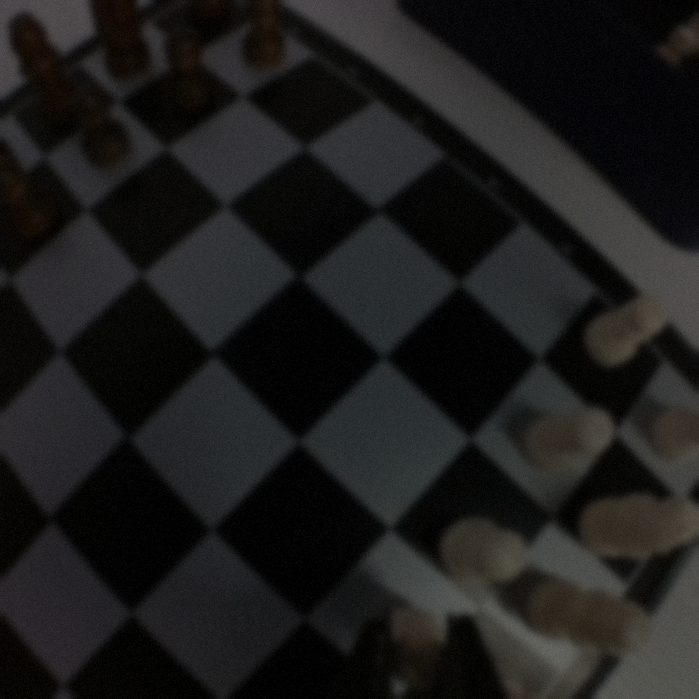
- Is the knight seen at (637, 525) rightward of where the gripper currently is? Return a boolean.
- True
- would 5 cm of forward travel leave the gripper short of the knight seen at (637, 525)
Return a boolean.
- False
